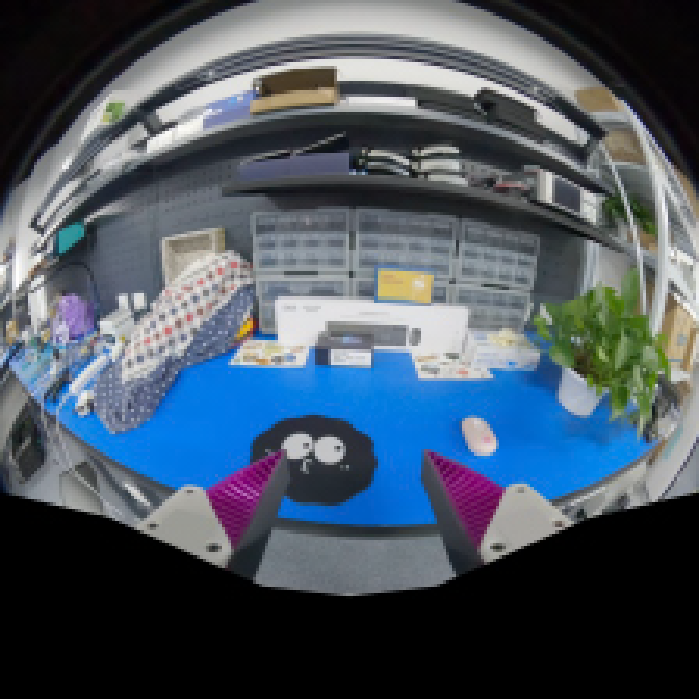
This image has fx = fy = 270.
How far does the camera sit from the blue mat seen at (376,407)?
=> 55.5 centimetres.
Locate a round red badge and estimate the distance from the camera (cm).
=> I'd need a view that shows the round red badge, and this one doesn't.
